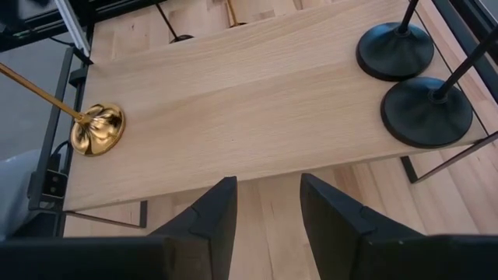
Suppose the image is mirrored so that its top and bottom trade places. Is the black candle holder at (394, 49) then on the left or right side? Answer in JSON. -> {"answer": "right"}
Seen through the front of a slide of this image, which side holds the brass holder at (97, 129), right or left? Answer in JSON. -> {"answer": "left"}
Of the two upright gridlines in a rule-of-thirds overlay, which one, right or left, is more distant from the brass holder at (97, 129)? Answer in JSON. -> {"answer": "right"}
